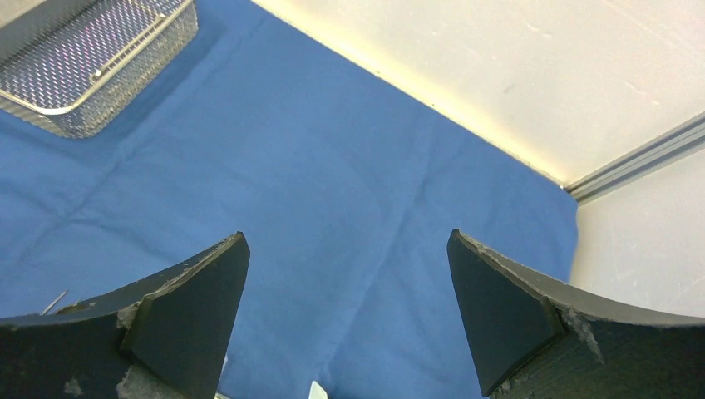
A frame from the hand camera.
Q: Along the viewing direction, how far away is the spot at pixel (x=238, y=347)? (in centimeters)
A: Depth: 36.0 centimeters.
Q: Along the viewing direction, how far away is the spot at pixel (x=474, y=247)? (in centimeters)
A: Depth: 12.2 centimeters.
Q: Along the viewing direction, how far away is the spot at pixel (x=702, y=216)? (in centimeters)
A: Depth: 41.2 centimeters.
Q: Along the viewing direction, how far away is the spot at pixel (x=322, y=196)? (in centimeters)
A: Depth: 45.8 centimeters.
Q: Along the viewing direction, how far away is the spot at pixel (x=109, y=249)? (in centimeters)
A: Depth: 36.4 centimeters.
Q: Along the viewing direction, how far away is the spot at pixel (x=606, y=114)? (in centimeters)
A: Depth: 50.0 centimeters.
